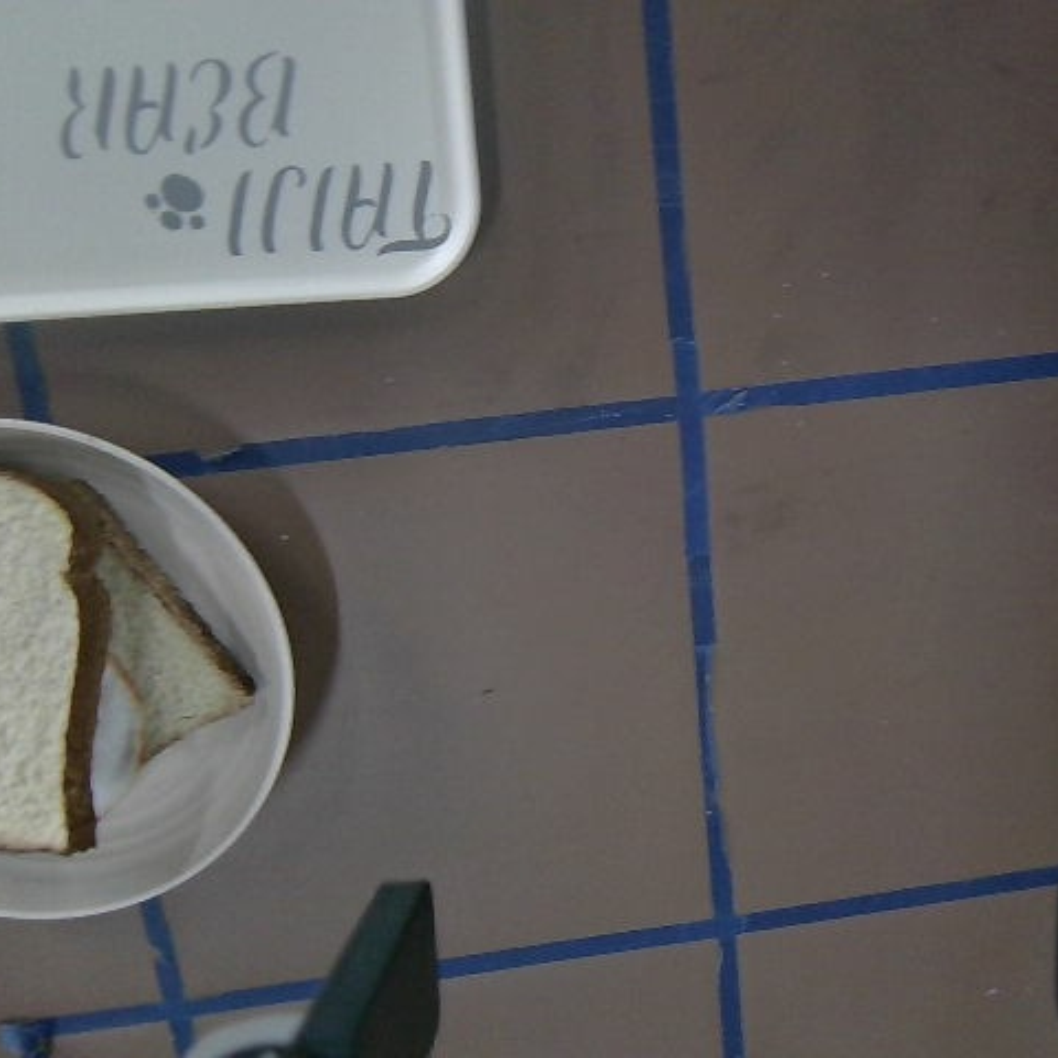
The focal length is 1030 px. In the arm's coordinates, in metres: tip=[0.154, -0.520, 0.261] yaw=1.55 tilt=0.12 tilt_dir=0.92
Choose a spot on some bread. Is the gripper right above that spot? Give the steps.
Bread: pixel (29, 596)
Going straight down, the gripper lands at: (628, 555)
Gap right in the image ≈ -0.215 m
Gap up in the image ≈ 0.003 m
Image right, in the arm's axes = (cos(yaw), sin(yaw)) = (cos(1.55), sin(1.55)) = (0.021, 1.000)
Image up, in the arm's axes = (-sin(yaw), cos(yaw)) = (-1.000, 0.021)
Move = gap right * image right + gap up * image up = -0.215 * (0.021, 1.000) + 0.003 * (-1.000, 0.021) = (-0.008, -0.215) m
New position = tip + move = (0.154, -0.520) + (-0.008, -0.215) = (0.146, -0.735) m
Distance to move = sqrt((-0.008)^2 + (-0.215)^2) = 0.215 m
Lined up (within 0.02 m)? 0.215 >= 0.02, so no
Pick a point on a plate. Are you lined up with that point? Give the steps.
Plate: pixel (201, 792)
Going straight down, the gripper lands at: (628, 555)
Gap right in the image ≈ -0.177 m
Gap up in the image ≈ -0.090 m
Image right, in the arm's axes = (cos(yaw), sin(yaw)) = (cos(1.55), sin(1.55)) = (0.021, 1.000)
Image up, in the arm's axes = (-sin(yaw), cos(yaw)) = (-1.000, 0.021)
Move = gap right * image right + gap up * image up = -0.177 * (0.021, 1.000) + (-0.090) * (-1.000, 0.021) = (0.086, -0.179) m
New position = tip + move = (0.154, -0.520) + (0.086, -0.179) = (0.240, -0.699) m
Distance to move = sqrt(0.086^2 + (-0.179)^2) = 0.199 m
Lined up (within 0.02 m)? 0.199 >= 0.02, so no
